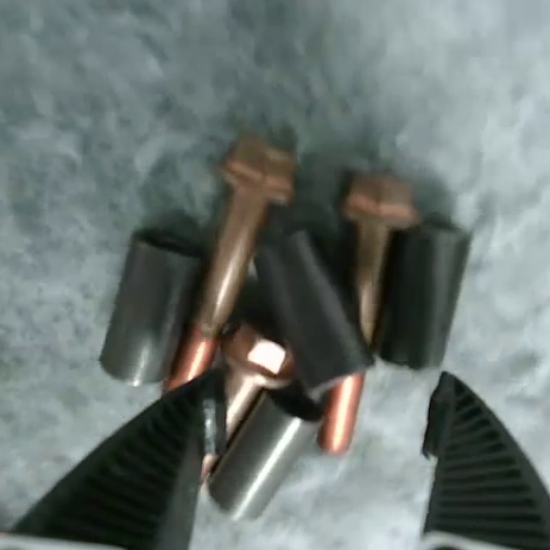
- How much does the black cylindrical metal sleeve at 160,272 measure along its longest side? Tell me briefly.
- I make the black cylindrical metal sleeve at 160,272 about 0.039 metres.
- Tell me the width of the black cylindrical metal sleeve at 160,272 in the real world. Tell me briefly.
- It measures about 0.019 metres.
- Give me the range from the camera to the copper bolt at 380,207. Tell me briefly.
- About 0.126 metres from the camera.
